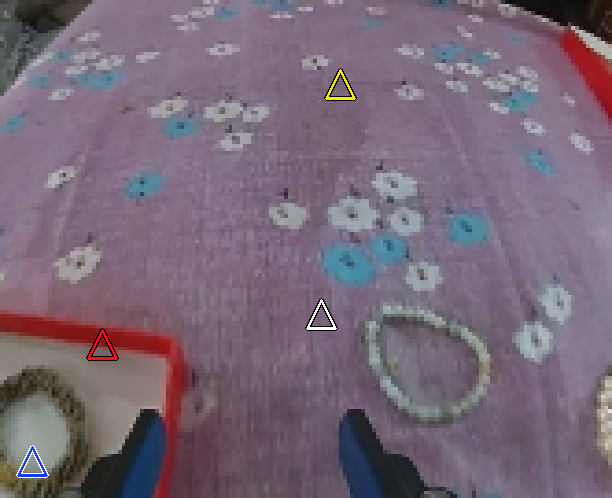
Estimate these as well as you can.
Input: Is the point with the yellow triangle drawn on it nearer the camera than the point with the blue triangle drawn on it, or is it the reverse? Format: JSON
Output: {"value": "point with the blue triangle drawn on it"}
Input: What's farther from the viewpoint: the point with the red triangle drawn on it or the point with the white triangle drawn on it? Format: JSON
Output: {"value": "point with the white triangle drawn on it"}
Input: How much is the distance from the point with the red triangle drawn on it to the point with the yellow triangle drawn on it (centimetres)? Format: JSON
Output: {"value_cm": 24}
